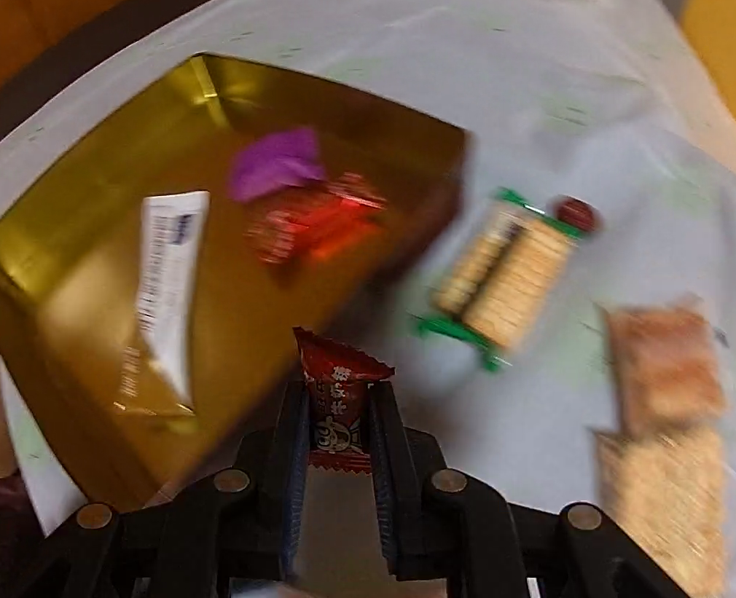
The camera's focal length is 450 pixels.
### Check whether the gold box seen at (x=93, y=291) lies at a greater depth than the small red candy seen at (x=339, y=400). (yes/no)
yes

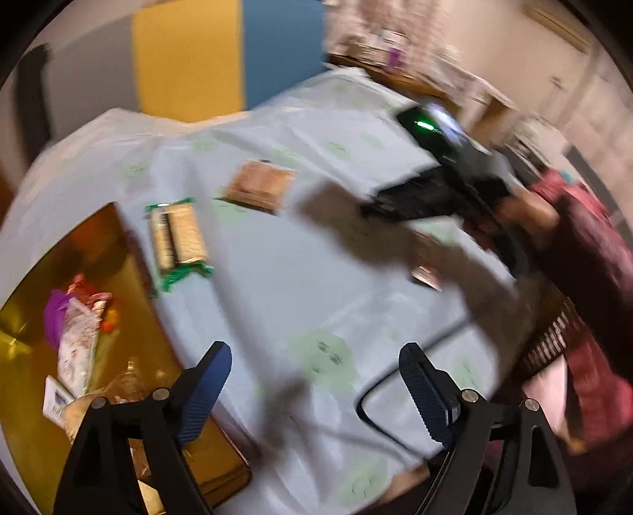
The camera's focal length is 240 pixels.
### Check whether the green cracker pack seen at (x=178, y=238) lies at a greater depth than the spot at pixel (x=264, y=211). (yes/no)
no

